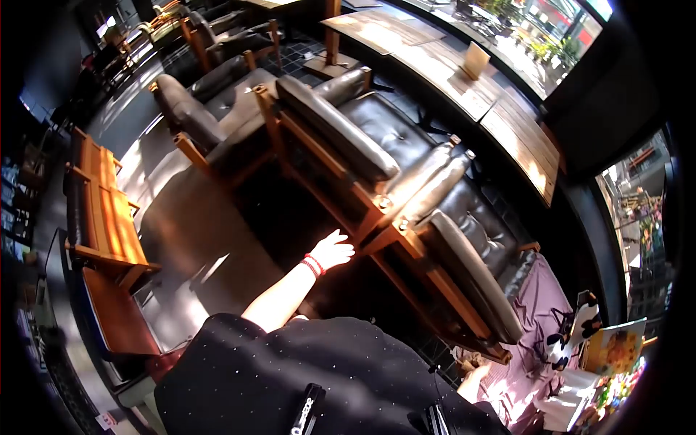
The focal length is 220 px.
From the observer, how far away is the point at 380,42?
3.510 feet

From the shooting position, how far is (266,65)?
1786 millimetres

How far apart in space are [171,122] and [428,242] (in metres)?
1.02

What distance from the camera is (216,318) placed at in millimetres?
294

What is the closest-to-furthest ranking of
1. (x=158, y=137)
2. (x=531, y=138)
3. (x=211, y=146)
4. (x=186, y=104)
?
(x=186, y=104) < (x=211, y=146) < (x=531, y=138) < (x=158, y=137)

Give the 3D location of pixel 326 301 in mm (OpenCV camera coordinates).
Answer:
(-85, 569, 1391)

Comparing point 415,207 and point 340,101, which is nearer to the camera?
point 415,207

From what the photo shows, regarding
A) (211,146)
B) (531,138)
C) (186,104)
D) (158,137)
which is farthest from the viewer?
(158,137)

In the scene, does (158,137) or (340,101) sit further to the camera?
(158,137)

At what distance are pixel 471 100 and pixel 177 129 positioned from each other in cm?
147.2

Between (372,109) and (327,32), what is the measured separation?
0.99 m

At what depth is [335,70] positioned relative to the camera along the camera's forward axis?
5.734 feet

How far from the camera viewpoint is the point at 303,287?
0.47 m

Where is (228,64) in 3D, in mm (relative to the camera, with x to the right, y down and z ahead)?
(-699, -953, 1051)

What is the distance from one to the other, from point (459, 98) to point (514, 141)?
0.40m

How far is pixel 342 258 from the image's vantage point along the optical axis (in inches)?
23.86

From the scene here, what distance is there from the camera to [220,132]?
3.021 feet

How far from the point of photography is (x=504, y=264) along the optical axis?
37.94 inches

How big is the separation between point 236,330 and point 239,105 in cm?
128.5

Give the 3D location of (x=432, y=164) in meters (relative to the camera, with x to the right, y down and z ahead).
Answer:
(0.417, -0.225, 0.919)

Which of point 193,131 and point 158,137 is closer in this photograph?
point 193,131

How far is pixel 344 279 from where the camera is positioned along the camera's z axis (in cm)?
126.4

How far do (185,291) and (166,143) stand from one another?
1.54 meters
